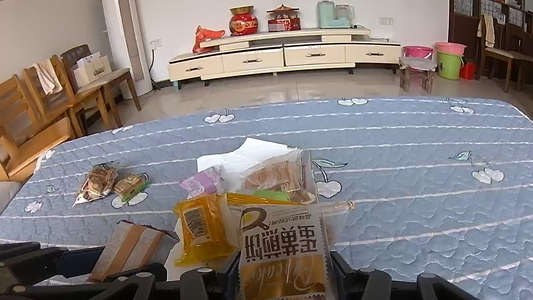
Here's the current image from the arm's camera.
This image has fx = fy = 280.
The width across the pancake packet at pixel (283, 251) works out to 4 cm.
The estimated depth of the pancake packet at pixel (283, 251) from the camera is 12 cm.
